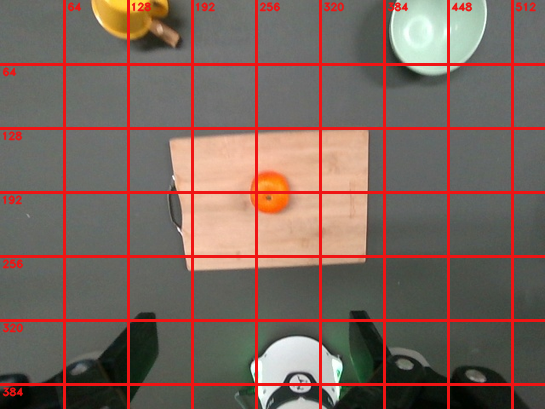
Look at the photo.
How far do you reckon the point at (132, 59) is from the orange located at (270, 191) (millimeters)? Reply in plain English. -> My estimate is 309 millimeters.
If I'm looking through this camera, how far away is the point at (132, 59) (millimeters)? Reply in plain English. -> 527 millimeters, roughly.
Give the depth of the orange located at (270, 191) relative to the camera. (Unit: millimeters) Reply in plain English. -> Its depth is about 514 millimeters.
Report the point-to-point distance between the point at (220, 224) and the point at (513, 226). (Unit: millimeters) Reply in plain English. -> roughly 534 millimeters
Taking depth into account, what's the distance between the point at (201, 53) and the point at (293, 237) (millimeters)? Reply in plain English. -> I get 344 millimeters.
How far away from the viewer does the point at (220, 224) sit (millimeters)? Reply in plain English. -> It's 589 millimeters away.
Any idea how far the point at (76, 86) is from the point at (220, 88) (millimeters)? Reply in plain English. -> Looks like 235 millimeters.
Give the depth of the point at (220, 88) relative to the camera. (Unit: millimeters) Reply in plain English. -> Around 539 millimeters.
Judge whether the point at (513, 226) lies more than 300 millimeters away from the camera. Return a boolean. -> true
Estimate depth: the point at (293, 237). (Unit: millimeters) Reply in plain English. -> About 596 millimeters from the camera.
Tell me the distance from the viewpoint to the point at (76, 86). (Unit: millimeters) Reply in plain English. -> I'd estimate 537 millimeters.
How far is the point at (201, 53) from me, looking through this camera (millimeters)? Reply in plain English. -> Looks like 525 millimeters.
